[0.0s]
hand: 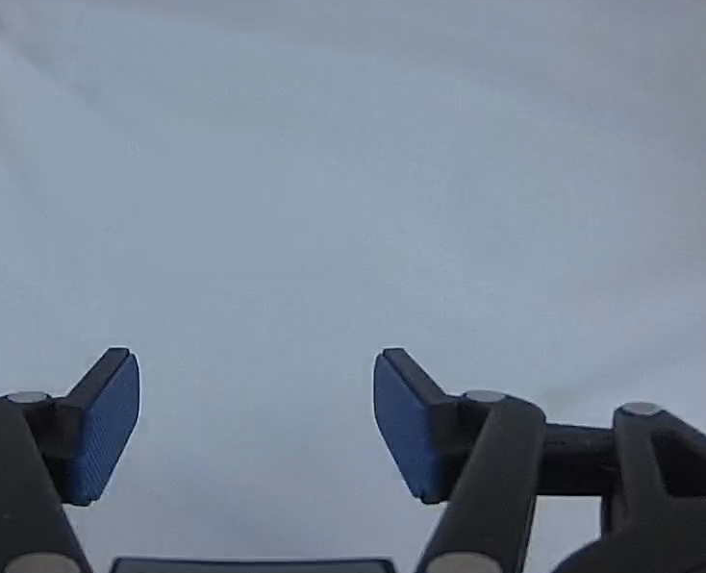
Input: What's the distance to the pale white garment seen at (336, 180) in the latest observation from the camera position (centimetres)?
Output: Approx. 28.9cm
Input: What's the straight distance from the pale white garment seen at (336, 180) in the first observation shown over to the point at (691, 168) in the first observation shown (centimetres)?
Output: Approx. 19.3cm
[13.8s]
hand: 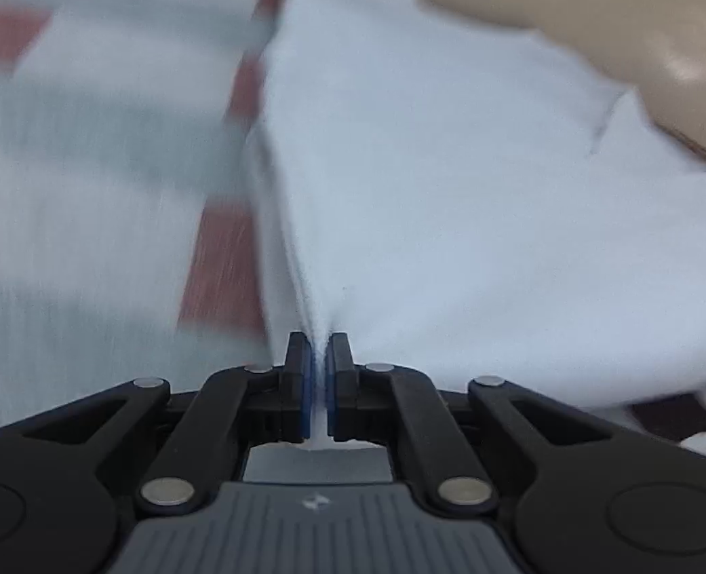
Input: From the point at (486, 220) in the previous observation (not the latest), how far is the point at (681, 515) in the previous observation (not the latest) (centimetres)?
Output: Approx. 22.8cm
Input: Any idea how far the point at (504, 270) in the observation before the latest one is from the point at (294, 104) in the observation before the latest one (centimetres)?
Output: Approx. 11.4cm
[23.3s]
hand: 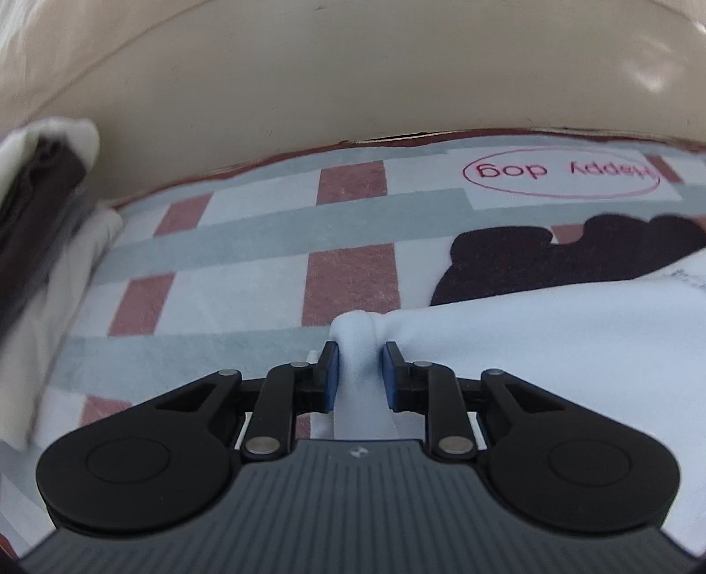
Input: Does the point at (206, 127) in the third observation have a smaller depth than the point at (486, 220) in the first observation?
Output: No
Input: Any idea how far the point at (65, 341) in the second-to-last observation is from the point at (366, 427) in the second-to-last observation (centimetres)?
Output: Approx. 14.4cm
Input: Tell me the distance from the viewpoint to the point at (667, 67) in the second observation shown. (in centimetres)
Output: Approx. 47.6cm
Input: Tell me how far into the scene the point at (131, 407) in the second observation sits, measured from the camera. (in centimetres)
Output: Approx. 8.7cm
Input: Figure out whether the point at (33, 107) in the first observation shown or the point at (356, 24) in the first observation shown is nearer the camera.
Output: The point at (33, 107) in the first observation shown
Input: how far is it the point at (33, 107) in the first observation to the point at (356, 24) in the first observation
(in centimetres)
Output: Approx. 15.7cm
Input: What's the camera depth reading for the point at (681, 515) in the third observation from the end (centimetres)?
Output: Approx. 7.4cm
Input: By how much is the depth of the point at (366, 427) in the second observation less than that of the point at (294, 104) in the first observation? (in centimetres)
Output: 19.5cm
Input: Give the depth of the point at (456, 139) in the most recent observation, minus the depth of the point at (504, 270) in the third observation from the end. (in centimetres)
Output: 9.8cm
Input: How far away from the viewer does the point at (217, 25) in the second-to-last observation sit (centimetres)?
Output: Approx. 36.2cm
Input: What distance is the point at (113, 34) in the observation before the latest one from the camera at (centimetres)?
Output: Approx. 31.2cm
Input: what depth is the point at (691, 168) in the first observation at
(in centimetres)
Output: Approx. 34.2cm
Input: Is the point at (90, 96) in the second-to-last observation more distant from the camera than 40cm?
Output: No
